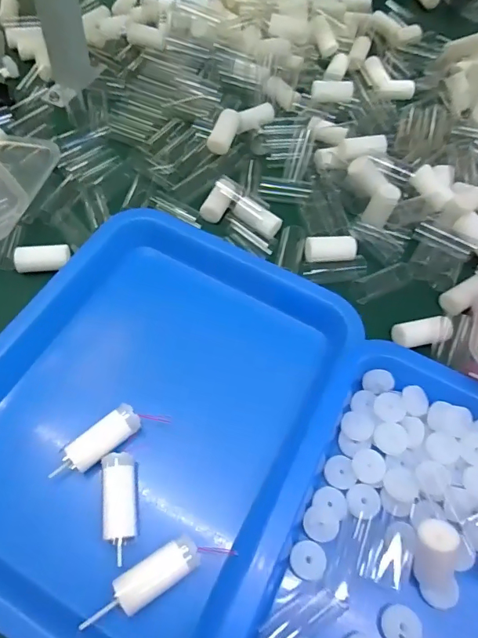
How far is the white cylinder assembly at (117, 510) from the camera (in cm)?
27.1
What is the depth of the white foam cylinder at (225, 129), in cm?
43.3
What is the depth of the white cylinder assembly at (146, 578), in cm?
25.0
